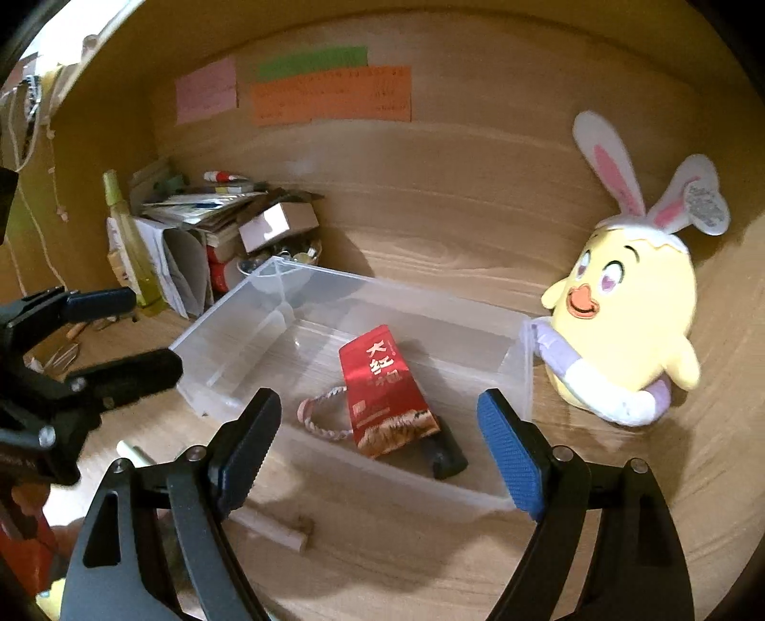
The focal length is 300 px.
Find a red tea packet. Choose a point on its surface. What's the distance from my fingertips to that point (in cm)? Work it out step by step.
Where the fingertips would meet: pixel (379, 399), depth ≈ 12.9 cm
Red tea packet: pixel (388, 410), depth ≈ 19.6 cm
Ahead = object depth - fingertip depth = 19.6 - 12.9 = 6.7 cm
Right of the fingertips ≈ 0.7 cm
Down from the fingertips ≈ 2.7 cm
Straight-line distance = √(ahead² + right² + down²) = √(6.7² + 0.7² + 2.7²) = 7.3 cm
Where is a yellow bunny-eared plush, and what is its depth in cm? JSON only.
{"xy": [630, 328], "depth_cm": 15.7}
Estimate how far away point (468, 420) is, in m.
0.237
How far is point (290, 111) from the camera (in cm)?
28.7
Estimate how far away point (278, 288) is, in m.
0.310
